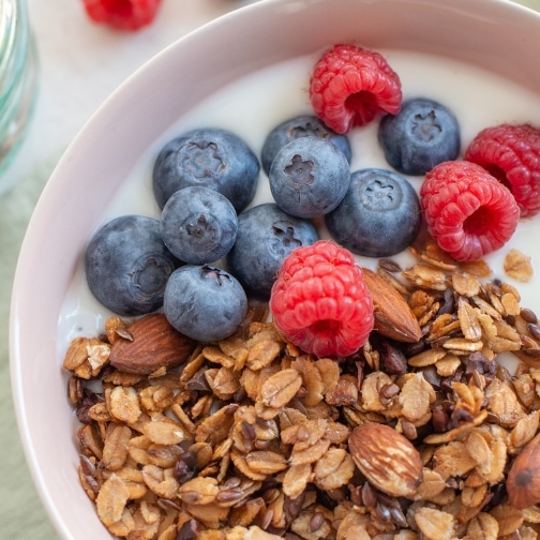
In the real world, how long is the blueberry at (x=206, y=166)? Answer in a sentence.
It comes to about 0.8 inches.
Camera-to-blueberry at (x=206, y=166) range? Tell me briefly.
10.5 inches.
